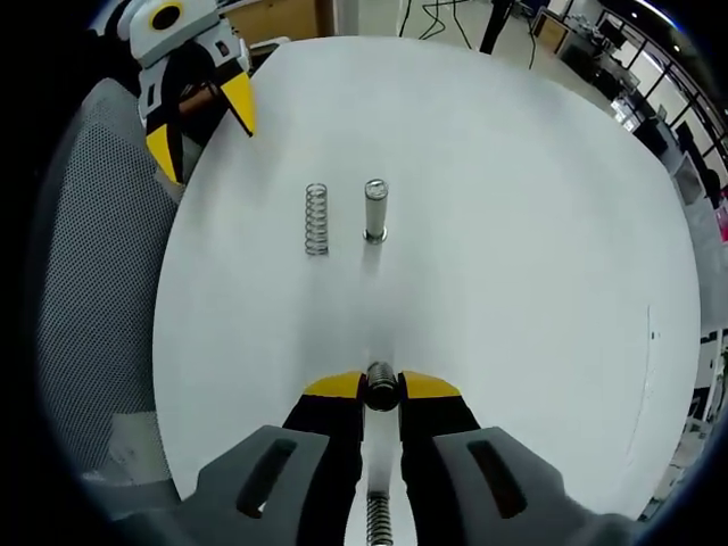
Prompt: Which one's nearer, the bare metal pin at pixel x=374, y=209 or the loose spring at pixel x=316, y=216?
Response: bare metal pin

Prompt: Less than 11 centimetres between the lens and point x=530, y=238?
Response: no

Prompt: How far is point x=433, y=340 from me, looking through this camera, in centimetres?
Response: 15.1

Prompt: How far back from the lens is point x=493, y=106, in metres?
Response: 0.221

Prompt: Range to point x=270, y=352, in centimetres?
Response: 14.7

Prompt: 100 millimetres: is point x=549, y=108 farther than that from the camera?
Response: yes

